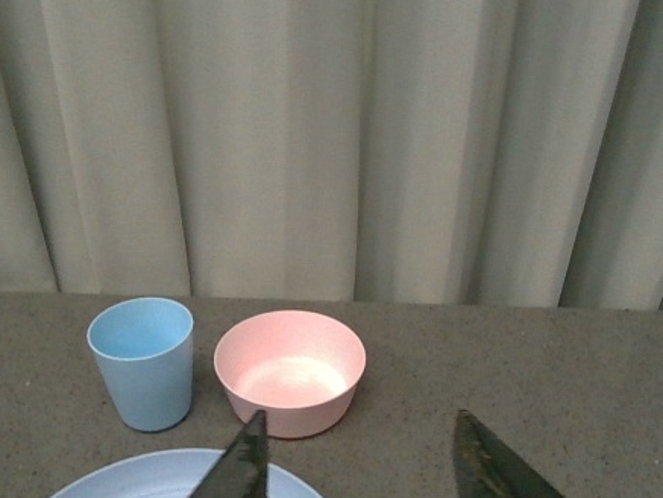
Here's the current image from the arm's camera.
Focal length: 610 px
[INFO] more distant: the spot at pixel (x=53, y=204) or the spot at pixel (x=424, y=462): the spot at pixel (x=53, y=204)
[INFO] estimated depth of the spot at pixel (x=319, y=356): 20.6 inches
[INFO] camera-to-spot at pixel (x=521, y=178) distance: 23.6 inches
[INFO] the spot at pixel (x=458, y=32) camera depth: 20.0 inches
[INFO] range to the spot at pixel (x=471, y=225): 24.6 inches
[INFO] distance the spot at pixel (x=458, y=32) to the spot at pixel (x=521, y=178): 6.4 inches
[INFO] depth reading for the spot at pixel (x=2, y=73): 21.0 inches
